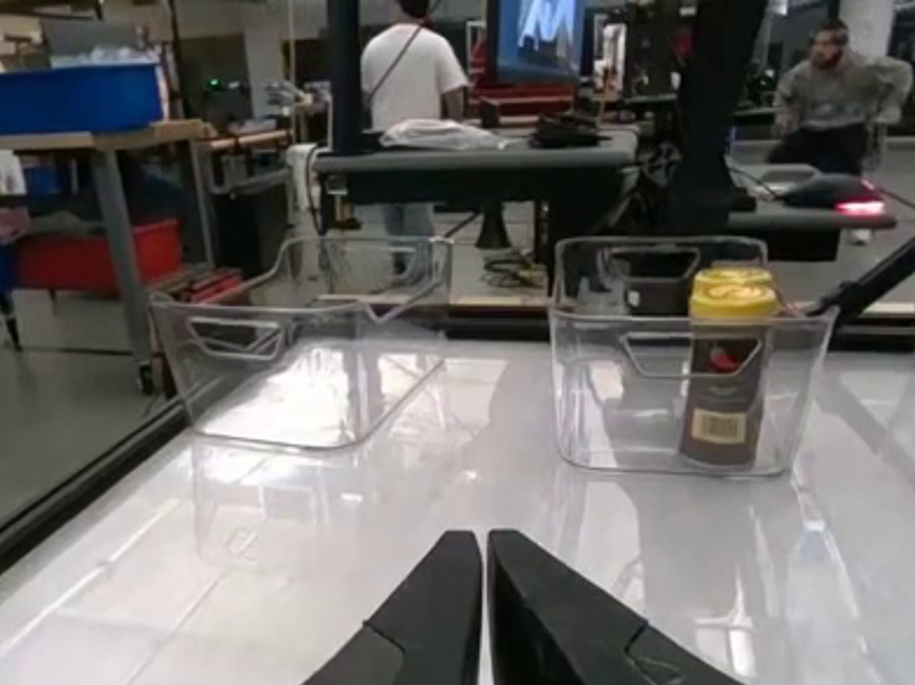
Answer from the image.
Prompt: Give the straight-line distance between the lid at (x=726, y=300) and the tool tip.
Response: approx. 39.8 centimeters

